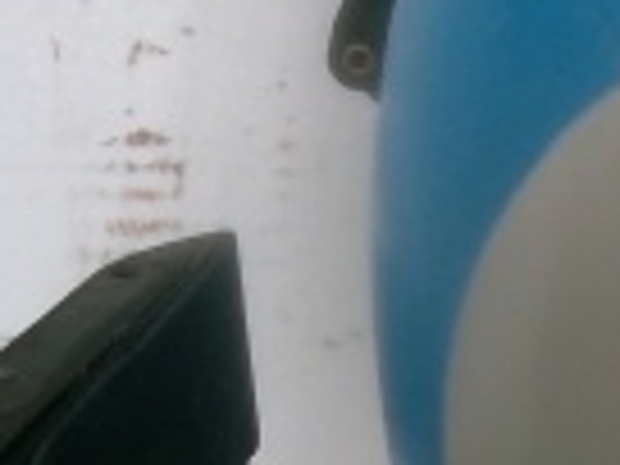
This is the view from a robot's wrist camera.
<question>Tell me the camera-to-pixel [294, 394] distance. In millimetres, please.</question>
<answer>395 millimeters</answer>
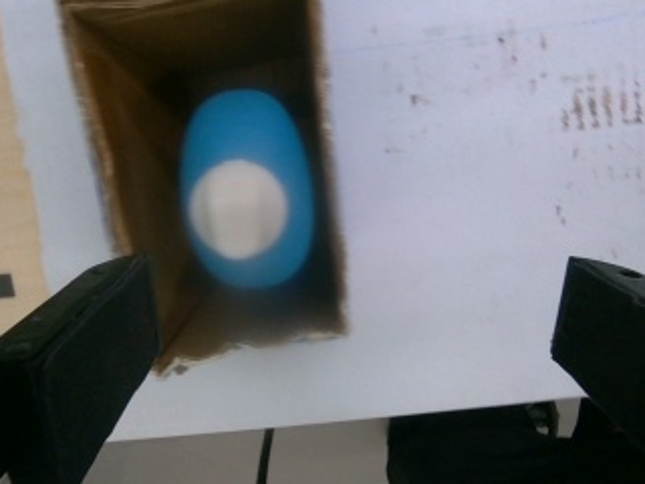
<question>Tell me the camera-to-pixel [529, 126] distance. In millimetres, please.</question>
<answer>338 millimeters</answer>
